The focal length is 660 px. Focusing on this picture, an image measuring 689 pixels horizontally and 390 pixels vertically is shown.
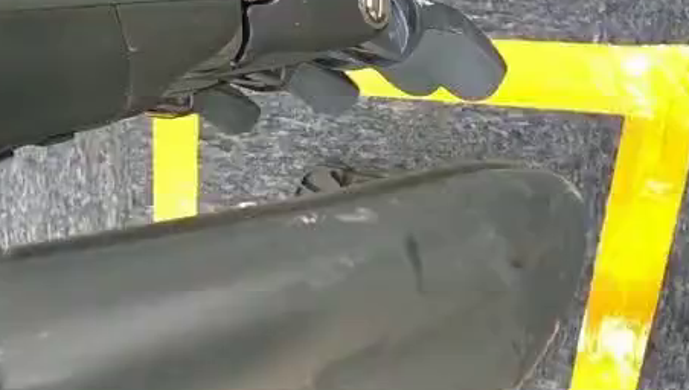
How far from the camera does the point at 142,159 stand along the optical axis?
783 mm

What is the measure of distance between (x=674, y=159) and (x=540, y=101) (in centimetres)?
13.1

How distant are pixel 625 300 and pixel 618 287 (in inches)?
0.60

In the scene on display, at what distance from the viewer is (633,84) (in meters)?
0.60

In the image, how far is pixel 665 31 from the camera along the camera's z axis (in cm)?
59.2

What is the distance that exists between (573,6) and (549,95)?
0.264 feet

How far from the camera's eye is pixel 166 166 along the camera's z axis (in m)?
0.78

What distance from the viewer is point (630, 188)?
2.008 feet

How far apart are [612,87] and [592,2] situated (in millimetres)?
79

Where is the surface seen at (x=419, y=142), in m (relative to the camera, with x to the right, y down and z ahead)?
(0.077, -0.052, 0.676)

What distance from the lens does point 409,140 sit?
2.227 feet

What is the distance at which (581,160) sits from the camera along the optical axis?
62.3 cm

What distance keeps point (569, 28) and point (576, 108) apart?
2.90 inches

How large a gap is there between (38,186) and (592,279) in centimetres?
65.9

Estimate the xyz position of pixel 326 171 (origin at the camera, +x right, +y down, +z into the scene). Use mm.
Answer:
(-19, -24, 707)

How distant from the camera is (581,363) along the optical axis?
0.64 meters

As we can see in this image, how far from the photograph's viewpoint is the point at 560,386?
0.65 meters

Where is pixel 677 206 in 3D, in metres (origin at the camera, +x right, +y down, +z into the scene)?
(0.305, 0.011, 0.600)
